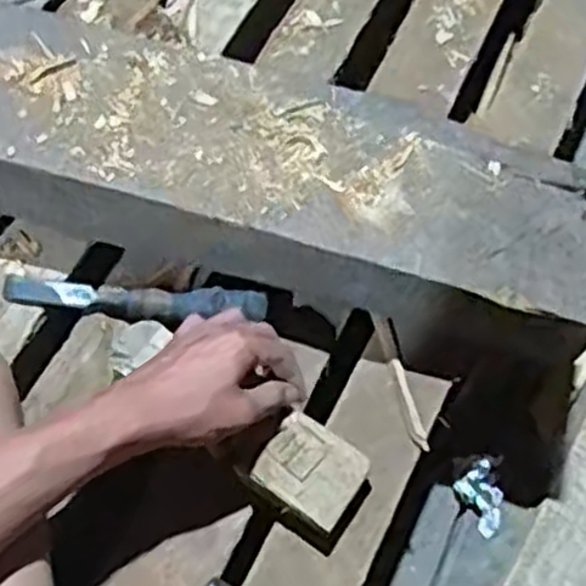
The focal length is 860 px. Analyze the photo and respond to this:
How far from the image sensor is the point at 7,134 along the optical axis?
0.577m

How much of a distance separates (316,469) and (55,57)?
1.145ft

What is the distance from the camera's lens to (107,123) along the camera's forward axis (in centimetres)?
59.8

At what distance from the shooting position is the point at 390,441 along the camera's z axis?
608 mm

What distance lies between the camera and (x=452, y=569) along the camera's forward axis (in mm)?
689

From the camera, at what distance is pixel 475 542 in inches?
27.47

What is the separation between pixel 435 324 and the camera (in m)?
0.628

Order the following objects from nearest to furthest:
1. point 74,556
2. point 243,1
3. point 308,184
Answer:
point 74,556
point 308,184
point 243,1

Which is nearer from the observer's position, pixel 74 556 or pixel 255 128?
pixel 74 556

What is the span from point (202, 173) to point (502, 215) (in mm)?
208

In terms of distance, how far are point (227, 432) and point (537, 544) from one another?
11.95 inches

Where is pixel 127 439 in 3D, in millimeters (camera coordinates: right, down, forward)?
(-94, 83, 479)

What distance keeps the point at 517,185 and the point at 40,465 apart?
1.243 feet

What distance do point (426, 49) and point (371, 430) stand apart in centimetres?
36.8

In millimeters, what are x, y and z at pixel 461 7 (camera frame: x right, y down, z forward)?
(153, -263, 821)

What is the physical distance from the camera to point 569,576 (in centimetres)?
67.8

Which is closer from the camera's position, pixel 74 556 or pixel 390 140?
pixel 74 556

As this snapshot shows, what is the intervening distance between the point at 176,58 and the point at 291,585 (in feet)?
1.250

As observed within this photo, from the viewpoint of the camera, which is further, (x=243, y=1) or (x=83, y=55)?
(x=243, y=1)

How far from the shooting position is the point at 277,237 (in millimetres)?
579

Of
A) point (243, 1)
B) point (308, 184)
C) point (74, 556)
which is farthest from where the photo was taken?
point (243, 1)

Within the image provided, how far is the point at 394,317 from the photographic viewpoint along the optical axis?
62.3 cm

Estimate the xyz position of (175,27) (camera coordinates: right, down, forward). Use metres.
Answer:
(-0.104, -0.234, 0.755)
